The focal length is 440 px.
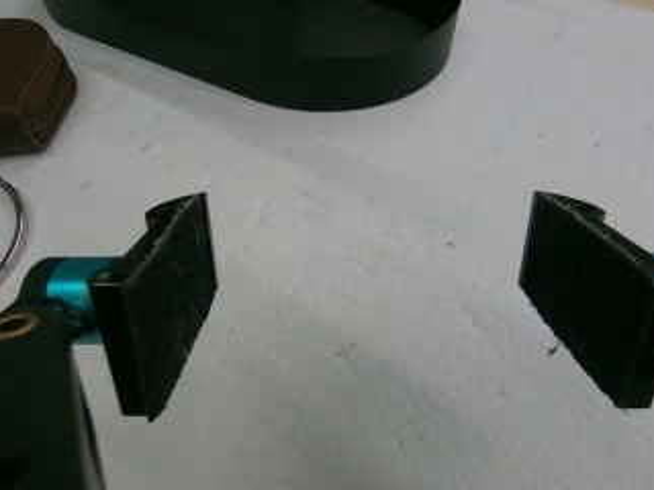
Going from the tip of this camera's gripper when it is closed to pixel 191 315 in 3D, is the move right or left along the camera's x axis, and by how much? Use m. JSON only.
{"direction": "left", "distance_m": 0.038}

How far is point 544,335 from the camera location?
148 millimetres

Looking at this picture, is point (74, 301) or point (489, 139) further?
point (489, 139)

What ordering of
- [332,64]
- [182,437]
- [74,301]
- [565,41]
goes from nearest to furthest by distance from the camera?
[74,301]
[182,437]
[332,64]
[565,41]

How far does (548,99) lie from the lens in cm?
23.2

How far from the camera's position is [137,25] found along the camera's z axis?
9.51 inches

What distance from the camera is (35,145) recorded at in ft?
0.677

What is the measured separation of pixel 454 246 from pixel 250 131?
11.4cm

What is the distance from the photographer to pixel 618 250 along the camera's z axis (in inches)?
3.10

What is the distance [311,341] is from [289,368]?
1.2 cm

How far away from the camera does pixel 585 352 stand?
0.086 m

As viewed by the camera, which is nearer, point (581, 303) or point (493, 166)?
point (581, 303)

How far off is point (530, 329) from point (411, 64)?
0.142m

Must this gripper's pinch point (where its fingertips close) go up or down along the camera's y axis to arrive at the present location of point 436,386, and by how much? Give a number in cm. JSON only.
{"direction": "down", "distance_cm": 3.6}

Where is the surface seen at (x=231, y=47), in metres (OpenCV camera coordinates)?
(-0.046, -0.097, 0.217)

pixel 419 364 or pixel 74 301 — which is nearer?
pixel 74 301

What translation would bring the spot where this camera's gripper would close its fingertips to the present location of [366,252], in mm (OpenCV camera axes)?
(5, -6, 59)

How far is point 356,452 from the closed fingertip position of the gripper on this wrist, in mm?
53

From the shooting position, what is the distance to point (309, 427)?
132mm

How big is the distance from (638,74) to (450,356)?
0.216 m

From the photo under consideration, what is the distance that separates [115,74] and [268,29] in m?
0.096

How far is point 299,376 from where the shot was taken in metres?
0.141

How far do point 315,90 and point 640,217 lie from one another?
0.505 ft

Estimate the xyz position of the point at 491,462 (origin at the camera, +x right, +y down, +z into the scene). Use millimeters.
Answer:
(47, 62, 124)

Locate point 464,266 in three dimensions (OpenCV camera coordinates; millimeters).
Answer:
(52, 8, 166)

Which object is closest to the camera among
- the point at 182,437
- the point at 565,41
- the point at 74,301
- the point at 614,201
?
the point at 74,301

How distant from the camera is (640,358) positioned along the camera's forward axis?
0.074 m
